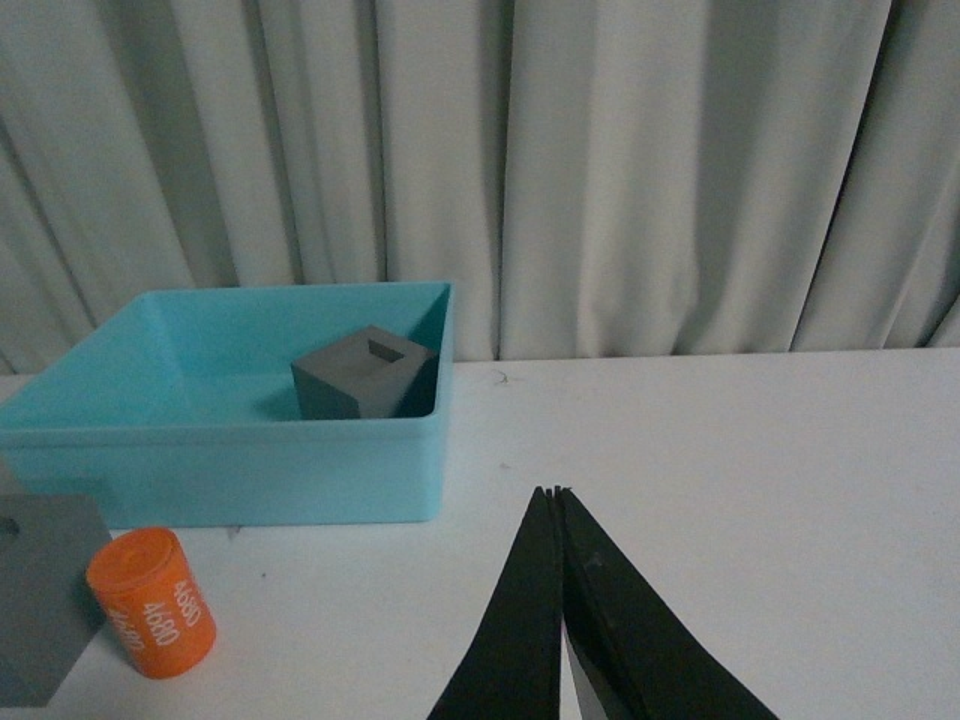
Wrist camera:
Estimate the distance from the camera to the orange cylinder near 149,605. 319 mm
Need to know how long the orange cylinder near 149,605 is before moving on. 91 mm
